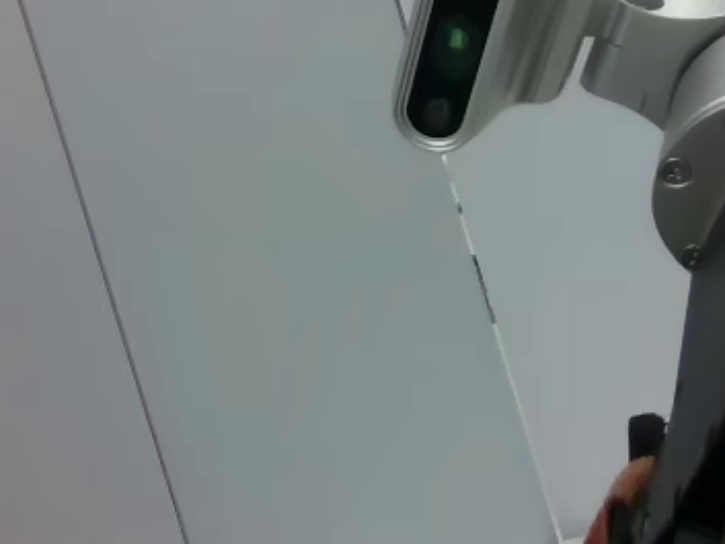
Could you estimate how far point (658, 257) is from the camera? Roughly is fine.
Around 89 cm.
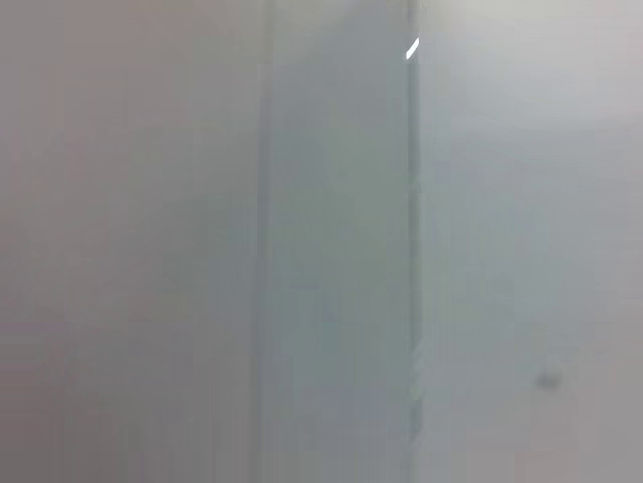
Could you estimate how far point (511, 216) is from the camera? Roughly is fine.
Around 94 cm.
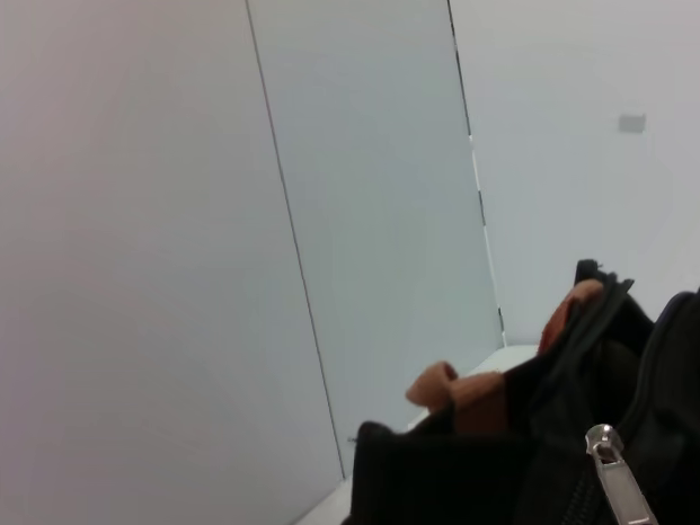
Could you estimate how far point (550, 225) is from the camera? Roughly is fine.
Around 89 cm.
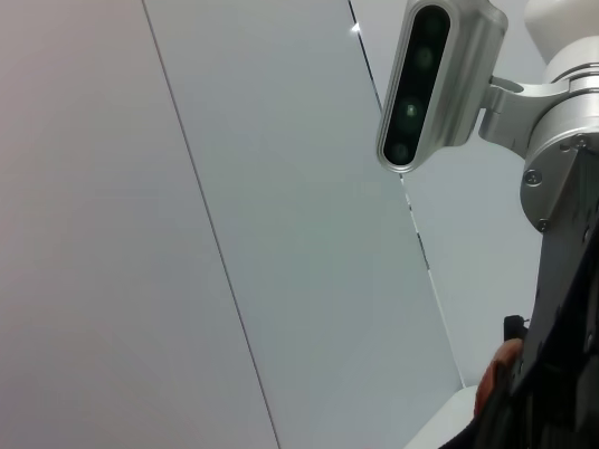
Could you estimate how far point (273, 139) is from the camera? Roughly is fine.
Around 71 cm.
